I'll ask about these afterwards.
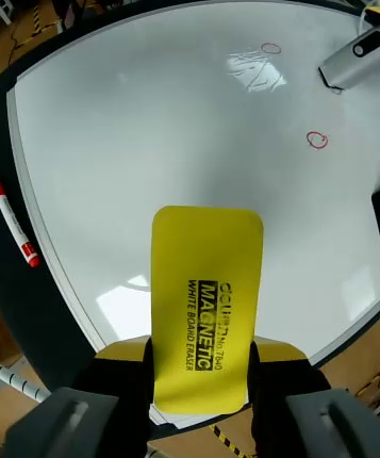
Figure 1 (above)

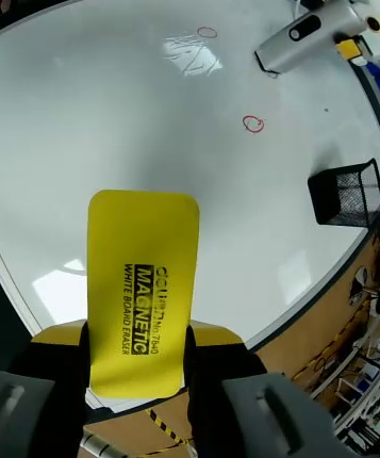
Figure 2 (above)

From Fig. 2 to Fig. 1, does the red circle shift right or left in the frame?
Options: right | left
right
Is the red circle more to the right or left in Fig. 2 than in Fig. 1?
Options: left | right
left
